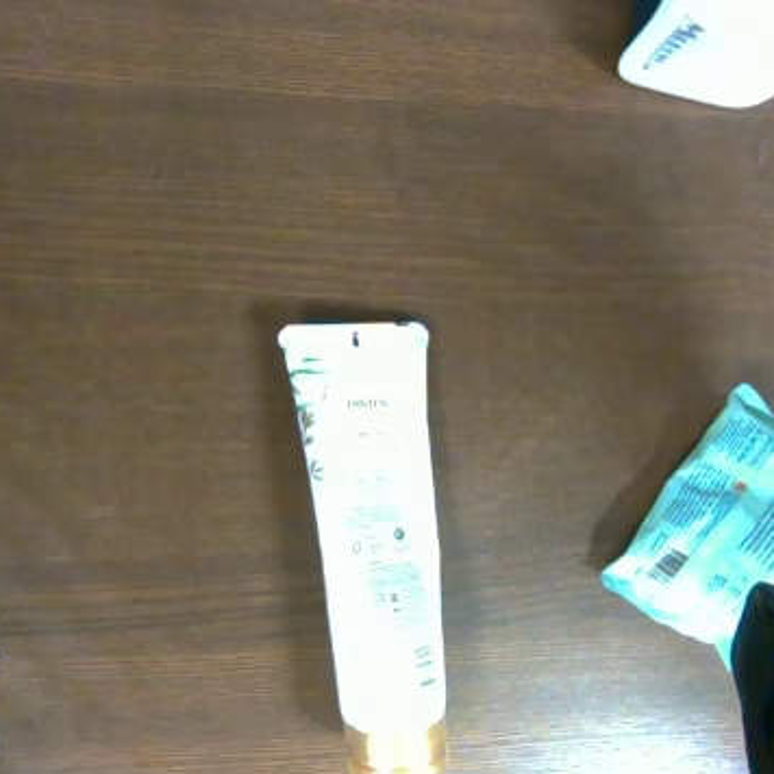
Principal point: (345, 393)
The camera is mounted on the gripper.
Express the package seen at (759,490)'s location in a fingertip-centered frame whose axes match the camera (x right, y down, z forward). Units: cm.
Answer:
(21.2, 1.6, 26.0)
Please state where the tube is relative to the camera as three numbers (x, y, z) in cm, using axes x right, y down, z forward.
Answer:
(0.6, -1.5, 34.1)
